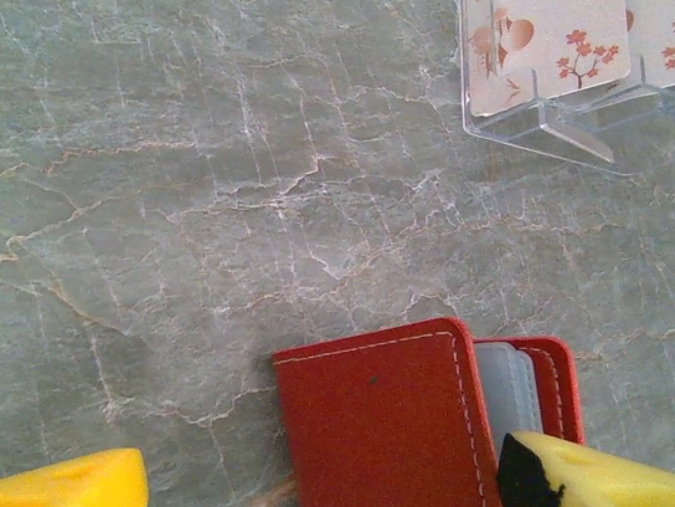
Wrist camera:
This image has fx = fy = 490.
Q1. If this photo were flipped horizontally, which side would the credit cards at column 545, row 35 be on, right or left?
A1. left

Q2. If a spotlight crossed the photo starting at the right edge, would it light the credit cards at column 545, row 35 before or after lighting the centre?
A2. before

